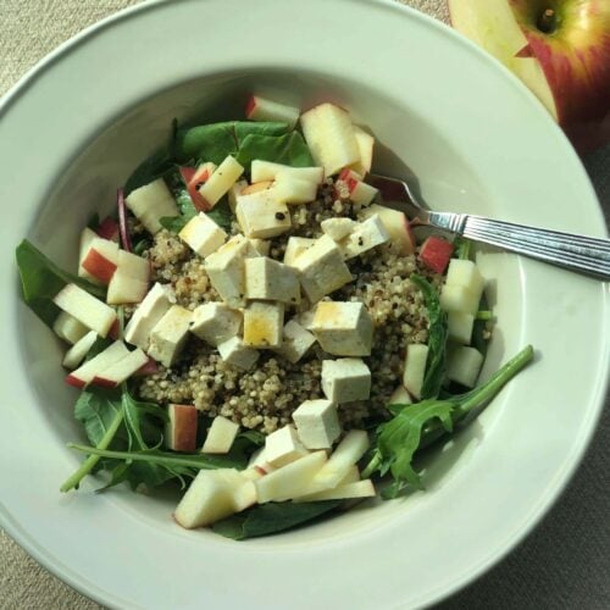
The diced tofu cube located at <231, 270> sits 51.4 centimeters from the camera.
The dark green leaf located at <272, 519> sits 51.3 centimeters from the camera.
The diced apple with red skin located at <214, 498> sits 50.9 centimeters from the camera.
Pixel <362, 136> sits 54.9 centimeters from the camera.
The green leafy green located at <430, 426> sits 51.4 centimeters from the camera.
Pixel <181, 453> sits 53.3 centimeters from the camera.
